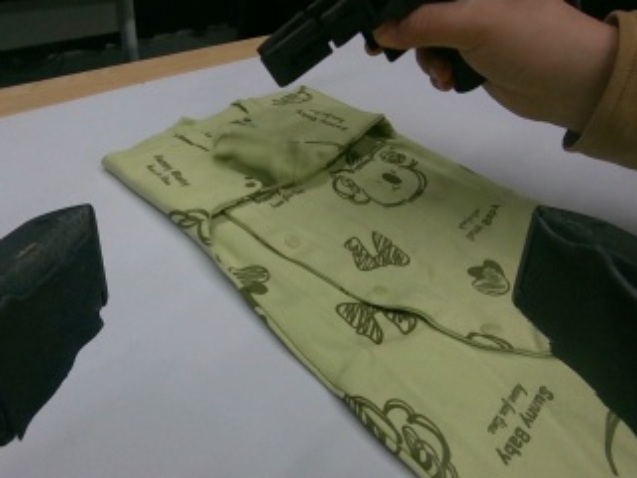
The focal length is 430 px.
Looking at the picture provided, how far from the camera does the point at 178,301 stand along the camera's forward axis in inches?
8.91

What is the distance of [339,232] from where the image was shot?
11.42 inches

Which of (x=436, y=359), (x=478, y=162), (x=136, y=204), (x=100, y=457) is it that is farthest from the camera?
(x=478, y=162)

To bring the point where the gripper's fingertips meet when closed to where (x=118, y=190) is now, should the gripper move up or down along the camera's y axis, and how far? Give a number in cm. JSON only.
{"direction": "up", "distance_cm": 3.6}

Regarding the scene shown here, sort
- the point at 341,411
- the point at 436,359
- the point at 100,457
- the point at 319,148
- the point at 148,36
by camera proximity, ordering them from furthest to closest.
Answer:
1. the point at 148,36
2. the point at 319,148
3. the point at 436,359
4. the point at 341,411
5. the point at 100,457

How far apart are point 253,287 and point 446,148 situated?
260 millimetres

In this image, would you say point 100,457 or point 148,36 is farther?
point 148,36

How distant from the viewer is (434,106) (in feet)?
1.59

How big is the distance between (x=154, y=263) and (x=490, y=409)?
191 mm

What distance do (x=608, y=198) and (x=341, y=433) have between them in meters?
0.33

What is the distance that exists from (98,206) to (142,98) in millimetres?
169

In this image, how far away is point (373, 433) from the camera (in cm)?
19.3

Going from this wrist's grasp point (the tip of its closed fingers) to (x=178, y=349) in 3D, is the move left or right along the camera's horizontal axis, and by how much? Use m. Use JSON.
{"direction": "left", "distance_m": 0.068}

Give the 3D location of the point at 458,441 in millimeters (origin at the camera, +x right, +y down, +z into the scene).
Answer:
(61, 89, 196)

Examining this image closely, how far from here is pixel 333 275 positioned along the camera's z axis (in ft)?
0.84

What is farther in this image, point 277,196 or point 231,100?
point 231,100

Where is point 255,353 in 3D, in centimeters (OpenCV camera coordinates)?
(-3.1, 5.7, 21.2)

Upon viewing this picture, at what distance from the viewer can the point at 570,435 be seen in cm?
20.8

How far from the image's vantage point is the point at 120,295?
0.22 metres

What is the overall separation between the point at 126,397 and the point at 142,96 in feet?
1.01

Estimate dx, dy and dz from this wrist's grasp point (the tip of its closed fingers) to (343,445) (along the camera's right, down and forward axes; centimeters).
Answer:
(1.1, 8.7, 7.5)

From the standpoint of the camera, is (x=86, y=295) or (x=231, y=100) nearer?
(x=86, y=295)

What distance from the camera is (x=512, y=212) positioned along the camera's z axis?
0.34 m

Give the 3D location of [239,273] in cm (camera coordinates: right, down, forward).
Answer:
(-4.5, 2.0, 24.4)

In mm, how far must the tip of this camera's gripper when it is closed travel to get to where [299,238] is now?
164

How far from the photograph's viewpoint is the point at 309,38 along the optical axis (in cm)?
26.2

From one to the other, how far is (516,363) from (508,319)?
0.095ft
